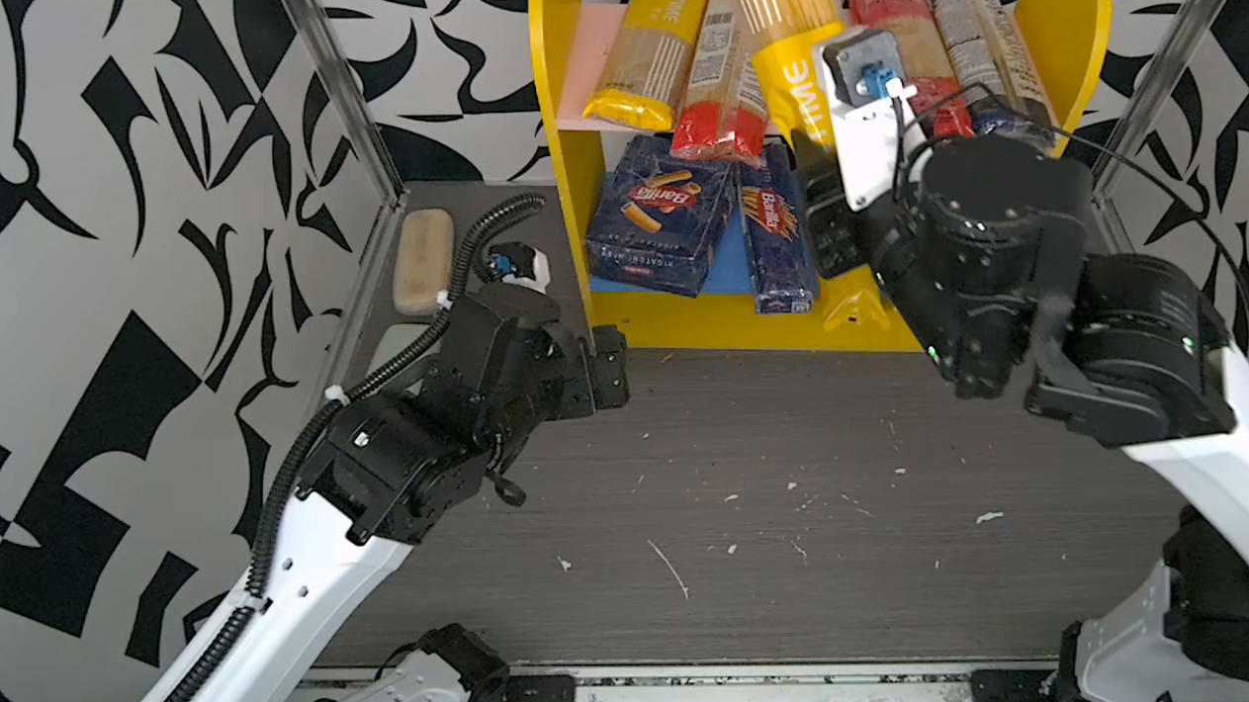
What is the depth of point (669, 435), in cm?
98.8
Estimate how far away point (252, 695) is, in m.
0.390
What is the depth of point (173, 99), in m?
0.784
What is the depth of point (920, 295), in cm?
37.3
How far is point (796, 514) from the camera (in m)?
0.890
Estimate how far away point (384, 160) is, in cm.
121.3
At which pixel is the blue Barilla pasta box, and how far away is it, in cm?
(656, 216), 91.3 cm
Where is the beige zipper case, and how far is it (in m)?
(422, 247), 1.094 m
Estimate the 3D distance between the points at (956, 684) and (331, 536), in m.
0.655
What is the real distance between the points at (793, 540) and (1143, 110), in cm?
82.7
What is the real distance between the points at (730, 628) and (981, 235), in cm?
65.7
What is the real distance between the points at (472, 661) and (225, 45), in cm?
73.0
